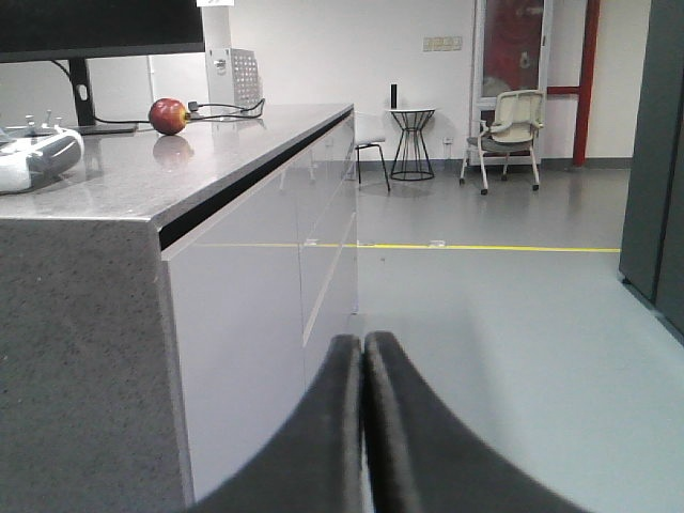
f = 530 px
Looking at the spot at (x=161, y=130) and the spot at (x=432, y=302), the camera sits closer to the spot at (x=161, y=130).
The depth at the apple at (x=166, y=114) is 47 inches.
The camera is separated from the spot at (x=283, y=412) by 41 inches.
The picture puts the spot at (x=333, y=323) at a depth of 70 inches.
